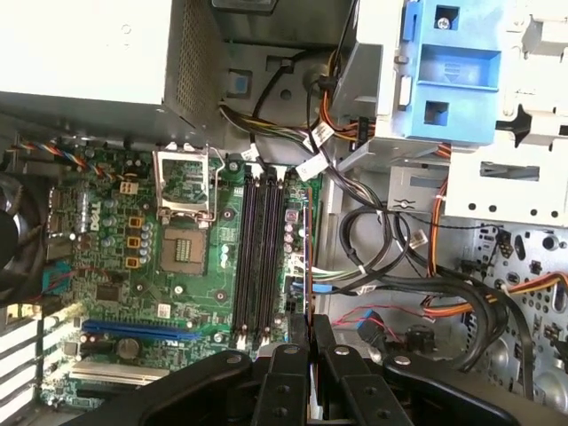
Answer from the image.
When you look at this photo, can you tell me which of the two, the spot at x=357, y=155 or the spot at x=85, y=373, is positioned farther away from the camera that took it?
the spot at x=85, y=373
Judging from the image, how far is the spot at x=505, y=126 from the spot at x=409, y=60 in cm?
5.7cm
The spot at x=85, y=373 and the spot at x=259, y=334: distance in cm?
16.0cm
how far away is the spot at x=357, y=155 from the spot at x=41, y=366
(Unit: cm)
34.7cm
How do the spot at x=535, y=98 and the spot at x=41, y=366 compare, which is closer to the camera?
the spot at x=535, y=98
Please report the distance between the lens and the spot at x=505, y=126. (Unit: cm)
17.0cm
